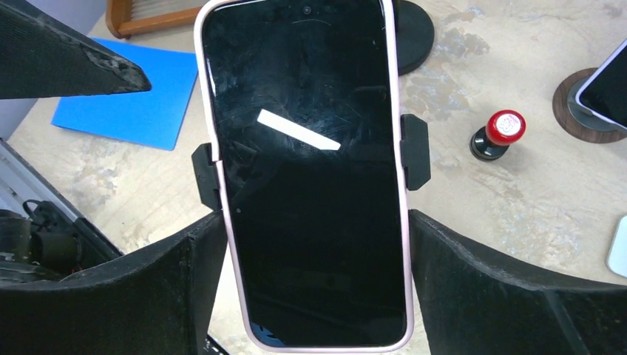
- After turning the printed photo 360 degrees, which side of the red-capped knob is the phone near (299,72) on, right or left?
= left
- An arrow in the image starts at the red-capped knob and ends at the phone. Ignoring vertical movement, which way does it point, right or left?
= left
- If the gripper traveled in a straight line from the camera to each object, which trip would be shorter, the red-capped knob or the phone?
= the phone
